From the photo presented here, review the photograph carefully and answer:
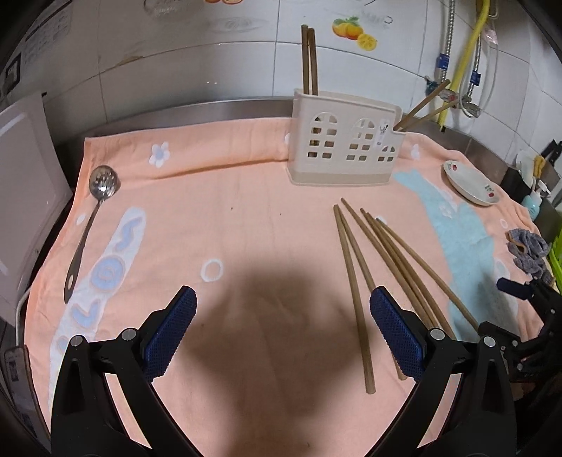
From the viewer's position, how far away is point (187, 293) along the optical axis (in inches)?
3.84

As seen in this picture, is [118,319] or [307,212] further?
[307,212]

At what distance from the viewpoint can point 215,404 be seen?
12.0 cm

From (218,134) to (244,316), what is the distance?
288 millimetres

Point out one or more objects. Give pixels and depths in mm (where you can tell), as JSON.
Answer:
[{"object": "utensil holder", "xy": [342, 147], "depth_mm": 298}, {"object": "slotted spoon", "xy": [87, 225]}, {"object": "tiled wall", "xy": [210, 70], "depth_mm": 281}, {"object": "loose chopsticks", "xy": [393, 268], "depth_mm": 227}]

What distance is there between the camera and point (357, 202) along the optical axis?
1.043ft

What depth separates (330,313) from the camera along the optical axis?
0.619 feet

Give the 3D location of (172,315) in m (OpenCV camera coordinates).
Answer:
(-0.048, 0.039, 0.080)

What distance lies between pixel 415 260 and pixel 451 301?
0.07 metres

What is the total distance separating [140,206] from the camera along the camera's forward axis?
0.911ft

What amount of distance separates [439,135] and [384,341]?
551mm

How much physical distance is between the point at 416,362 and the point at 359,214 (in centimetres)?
25.7

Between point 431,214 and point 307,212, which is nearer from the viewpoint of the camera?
point 307,212

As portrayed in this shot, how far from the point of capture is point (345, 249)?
0.24 meters

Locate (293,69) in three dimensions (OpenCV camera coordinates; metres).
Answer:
(0.017, -0.281, 0.311)

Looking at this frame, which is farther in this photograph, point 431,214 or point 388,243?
point 431,214

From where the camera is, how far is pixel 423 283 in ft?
0.69

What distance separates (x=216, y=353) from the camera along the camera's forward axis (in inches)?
6.03
